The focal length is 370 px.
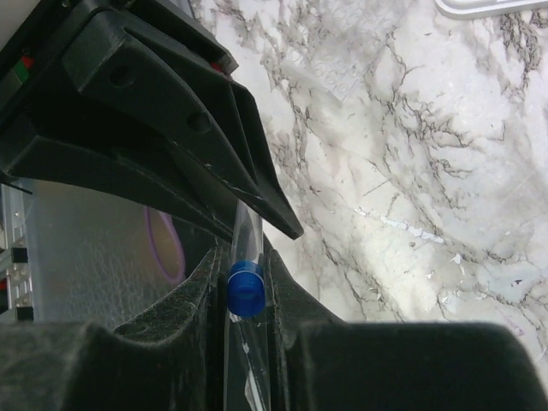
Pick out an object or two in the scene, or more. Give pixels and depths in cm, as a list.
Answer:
- blue cap [245, 289]: 11.7 cm

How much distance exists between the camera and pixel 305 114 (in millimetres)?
424

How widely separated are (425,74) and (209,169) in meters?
0.296

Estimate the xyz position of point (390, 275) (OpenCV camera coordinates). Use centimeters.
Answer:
(10.8, 6.5, 35.1)

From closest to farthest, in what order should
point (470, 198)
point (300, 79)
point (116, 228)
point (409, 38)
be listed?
point (470, 198), point (409, 38), point (300, 79), point (116, 228)

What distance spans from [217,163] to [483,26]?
12.70 inches

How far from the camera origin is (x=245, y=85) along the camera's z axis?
476mm

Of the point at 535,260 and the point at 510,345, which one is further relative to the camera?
the point at 535,260

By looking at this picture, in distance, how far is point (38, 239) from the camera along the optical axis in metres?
0.690

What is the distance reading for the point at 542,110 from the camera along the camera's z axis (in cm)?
30.9

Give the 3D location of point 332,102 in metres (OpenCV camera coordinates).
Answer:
(0.064, -0.112, 0.408)

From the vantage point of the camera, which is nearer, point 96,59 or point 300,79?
point 96,59

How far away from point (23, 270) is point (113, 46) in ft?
2.537

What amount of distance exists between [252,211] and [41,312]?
65.4 centimetres

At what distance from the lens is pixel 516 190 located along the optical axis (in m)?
0.310

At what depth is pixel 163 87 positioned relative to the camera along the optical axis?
0.385ft

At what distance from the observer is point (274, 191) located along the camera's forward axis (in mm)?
181

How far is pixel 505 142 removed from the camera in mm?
319
